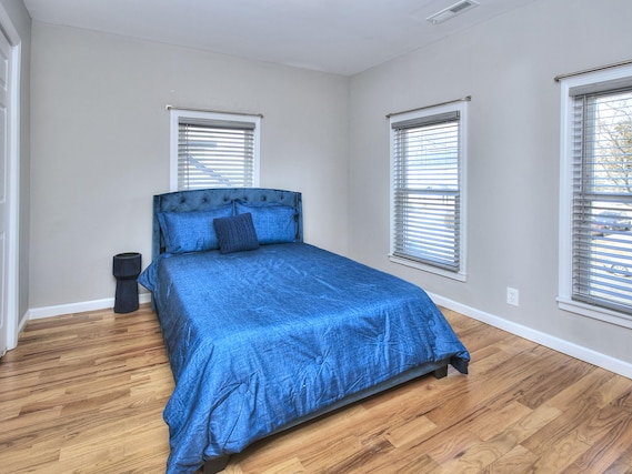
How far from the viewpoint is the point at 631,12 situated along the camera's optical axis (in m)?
2.21

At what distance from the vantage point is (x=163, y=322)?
2.45 metres

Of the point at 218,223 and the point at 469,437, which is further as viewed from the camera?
the point at 218,223

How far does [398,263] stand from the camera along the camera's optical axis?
408 centimetres

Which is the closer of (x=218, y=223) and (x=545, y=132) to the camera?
(x=545, y=132)

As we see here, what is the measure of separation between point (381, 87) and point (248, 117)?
57.8 inches

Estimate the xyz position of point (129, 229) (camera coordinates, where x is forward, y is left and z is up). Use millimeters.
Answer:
(3567, 1725, 72)

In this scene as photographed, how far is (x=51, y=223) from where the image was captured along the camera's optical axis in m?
3.28

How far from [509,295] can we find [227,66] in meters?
3.36

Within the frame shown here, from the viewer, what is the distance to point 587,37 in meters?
2.41

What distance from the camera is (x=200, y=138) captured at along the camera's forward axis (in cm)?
379

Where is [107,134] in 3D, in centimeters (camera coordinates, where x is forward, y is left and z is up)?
(342, 185, 90)

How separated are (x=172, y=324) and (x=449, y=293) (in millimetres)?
2455

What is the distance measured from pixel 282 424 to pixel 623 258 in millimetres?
2232

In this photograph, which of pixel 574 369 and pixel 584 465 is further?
pixel 574 369

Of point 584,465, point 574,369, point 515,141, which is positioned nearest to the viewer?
point 584,465

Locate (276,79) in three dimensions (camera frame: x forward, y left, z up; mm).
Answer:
(4145, 431, 1702)

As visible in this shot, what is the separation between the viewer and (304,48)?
3.68 m

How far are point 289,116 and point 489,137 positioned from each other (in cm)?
214

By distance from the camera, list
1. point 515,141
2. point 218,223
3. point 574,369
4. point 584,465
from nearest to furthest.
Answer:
point 584,465 < point 574,369 < point 515,141 < point 218,223

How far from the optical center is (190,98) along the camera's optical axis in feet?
12.2

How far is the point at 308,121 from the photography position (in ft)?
14.4

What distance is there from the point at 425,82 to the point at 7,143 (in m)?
3.35
